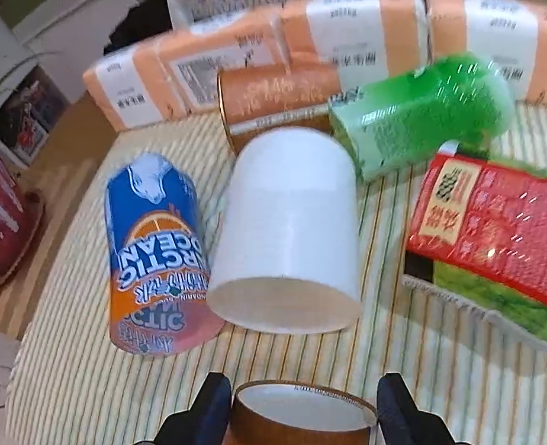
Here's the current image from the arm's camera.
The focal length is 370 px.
**Question:** Hey, which is nearer the camera, the spot at 540,220 or the spot at 438,396?
**Answer:** spot at 540,220

**Question:** What distance separates the spot at 225,107 from the camera in cm?
**Answer:** 24.6

**Question:** How much is the distance from the spot at 438,396 to the spot at 225,107 in cm?
**Answer:** 22.4

**Question:** How much deeper does the spot at 202,125 sit in the image than the spot at 270,284 in cm?
**Answer:** 19.6

**Question:** Is it the case that the spot at 10,204 lies farther from the camera than the spot at 447,268? Answer yes or no.
**Answer:** yes

**Question:** The spot at 540,220 to the spot at 447,268, how far in cm?
**Answer:** 4.4

**Question:** Please give distance of the spot at 202,125 from the spot at 10,204. (Unit: cm)
**Answer:** 24.6

